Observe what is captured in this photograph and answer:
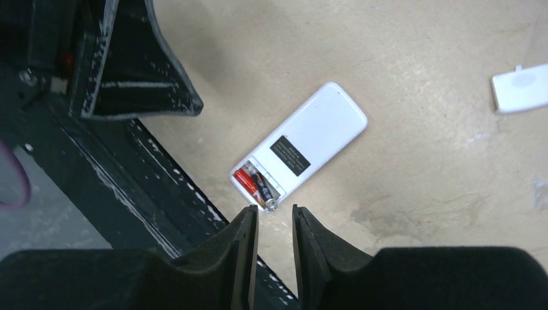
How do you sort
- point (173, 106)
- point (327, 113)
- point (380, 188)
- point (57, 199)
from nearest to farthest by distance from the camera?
1. point (173, 106)
2. point (327, 113)
3. point (380, 188)
4. point (57, 199)

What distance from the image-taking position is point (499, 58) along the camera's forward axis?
24.6 cm

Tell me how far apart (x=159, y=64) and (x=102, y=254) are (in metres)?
0.164

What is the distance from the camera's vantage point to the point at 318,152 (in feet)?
0.826

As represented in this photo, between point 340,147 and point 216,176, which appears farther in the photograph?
point 216,176

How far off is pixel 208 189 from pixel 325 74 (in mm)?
161

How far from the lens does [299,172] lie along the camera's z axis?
0.839ft

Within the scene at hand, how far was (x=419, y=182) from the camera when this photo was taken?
0.868 feet

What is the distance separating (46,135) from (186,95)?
0.646ft

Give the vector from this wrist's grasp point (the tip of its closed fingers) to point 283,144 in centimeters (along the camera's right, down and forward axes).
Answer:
(0.6, -3.9, 10.6)

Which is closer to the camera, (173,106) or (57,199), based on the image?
(173,106)

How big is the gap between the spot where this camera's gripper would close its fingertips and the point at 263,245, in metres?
0.152

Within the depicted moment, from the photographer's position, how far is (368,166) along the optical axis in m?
0.267

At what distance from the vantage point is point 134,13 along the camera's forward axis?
0.141m

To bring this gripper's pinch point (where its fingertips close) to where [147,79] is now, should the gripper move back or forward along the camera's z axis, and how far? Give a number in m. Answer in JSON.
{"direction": "forward", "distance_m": 0.026}

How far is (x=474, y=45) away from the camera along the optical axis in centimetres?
24.7

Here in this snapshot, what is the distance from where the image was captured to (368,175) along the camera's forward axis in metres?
0.268

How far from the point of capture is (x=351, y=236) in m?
0.277

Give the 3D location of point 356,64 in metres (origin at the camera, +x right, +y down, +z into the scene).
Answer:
(0.071, -0.087, 0.258)

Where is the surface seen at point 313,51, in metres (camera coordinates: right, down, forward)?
(0.032, -0.099, 0.260)

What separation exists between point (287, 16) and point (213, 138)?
0.135 m

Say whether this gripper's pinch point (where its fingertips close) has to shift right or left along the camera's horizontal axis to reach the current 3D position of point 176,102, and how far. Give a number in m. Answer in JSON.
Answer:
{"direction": "left", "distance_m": 0.071}

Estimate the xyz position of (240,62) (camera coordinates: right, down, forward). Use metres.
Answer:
(-0.037, -0.091, 0.267)

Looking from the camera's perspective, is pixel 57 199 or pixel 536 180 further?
pixel 57 199

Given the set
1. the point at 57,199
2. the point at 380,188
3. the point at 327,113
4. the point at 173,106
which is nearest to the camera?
the point at 173,106

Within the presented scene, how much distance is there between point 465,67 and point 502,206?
13.4 centimetres

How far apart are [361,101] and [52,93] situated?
30.8cm
